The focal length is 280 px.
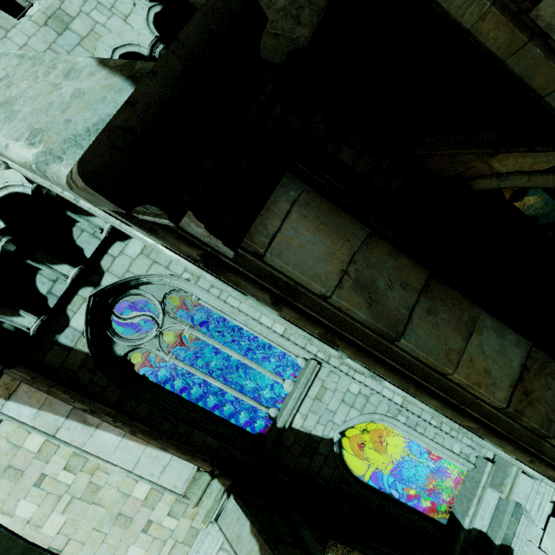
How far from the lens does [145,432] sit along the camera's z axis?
6.12 meters

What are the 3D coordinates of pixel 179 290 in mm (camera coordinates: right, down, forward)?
(-2455, 338, 6984)

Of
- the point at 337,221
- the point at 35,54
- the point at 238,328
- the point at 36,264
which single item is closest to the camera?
the point at 337,221

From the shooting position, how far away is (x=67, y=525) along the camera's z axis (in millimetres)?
5953

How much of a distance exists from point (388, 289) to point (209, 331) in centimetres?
1410

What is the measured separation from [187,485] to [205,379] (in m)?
2.17

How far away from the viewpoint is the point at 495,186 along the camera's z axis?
7.13 m

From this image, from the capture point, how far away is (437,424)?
7895 millimetres

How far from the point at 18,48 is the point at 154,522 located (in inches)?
398

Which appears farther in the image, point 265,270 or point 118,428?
point 118,428

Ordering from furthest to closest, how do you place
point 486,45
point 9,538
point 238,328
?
point 238,328 > point 486,45 > point 9,538

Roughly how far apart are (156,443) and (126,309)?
6.40 m

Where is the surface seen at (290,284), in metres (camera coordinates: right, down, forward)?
(0.08, 0.04, 1.56)

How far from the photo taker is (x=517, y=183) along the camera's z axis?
6.75 metres

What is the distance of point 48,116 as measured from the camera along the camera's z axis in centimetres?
171

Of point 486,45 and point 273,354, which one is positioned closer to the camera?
point 486,45

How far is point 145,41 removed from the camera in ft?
18.5

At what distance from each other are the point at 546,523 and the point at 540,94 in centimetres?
1058

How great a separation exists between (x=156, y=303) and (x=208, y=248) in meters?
5.98

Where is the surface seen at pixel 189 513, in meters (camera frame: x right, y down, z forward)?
(-2.06, 5.53, 6.49)

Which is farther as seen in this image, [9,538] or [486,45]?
[486,45]

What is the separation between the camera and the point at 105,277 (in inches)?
247

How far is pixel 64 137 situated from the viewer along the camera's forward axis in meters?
1.54
